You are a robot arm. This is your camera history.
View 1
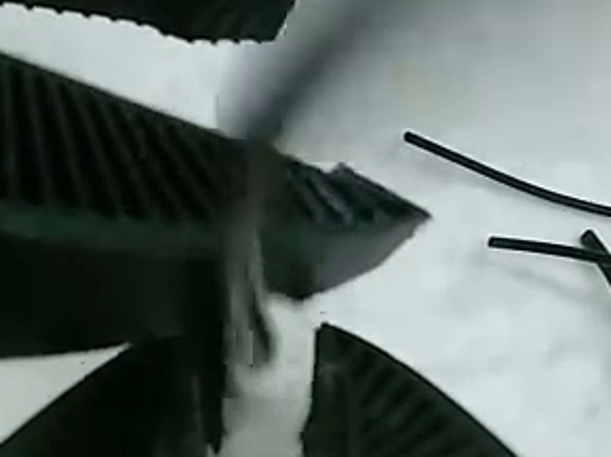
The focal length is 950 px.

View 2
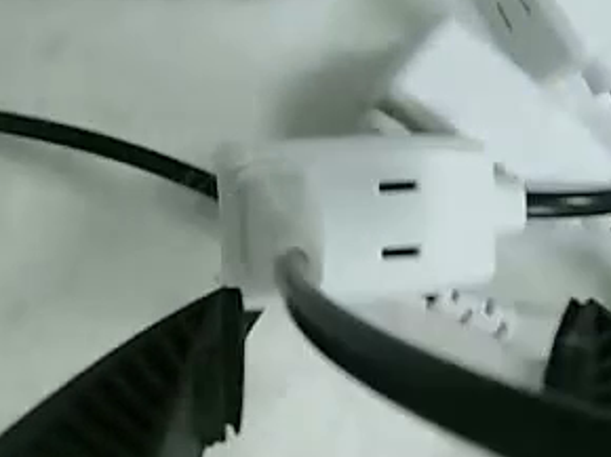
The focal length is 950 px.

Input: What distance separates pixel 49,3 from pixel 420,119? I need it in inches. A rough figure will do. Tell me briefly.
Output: It's about 3 in.
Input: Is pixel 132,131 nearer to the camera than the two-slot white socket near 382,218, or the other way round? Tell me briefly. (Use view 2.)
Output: That's the two-slot white socket near 382,218.
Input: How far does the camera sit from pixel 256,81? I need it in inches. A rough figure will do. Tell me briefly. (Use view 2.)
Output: The depth is 8 in.
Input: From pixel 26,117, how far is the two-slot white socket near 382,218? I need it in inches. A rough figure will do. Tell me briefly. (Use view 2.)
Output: I'd say 3 in.
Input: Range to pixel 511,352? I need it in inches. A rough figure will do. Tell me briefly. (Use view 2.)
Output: 8 in.
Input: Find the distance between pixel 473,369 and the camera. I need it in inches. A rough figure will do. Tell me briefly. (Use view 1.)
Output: Its depth is about 11 in.
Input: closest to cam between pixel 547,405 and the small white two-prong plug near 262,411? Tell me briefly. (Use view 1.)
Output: The closer one is the small white two-prong plug near 262,411.
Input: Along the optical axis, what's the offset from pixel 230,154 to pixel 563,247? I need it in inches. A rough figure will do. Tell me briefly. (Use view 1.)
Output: Depth difference is 8 in.
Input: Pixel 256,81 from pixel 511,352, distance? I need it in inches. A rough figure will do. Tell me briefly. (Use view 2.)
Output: The distance is about 3 in.
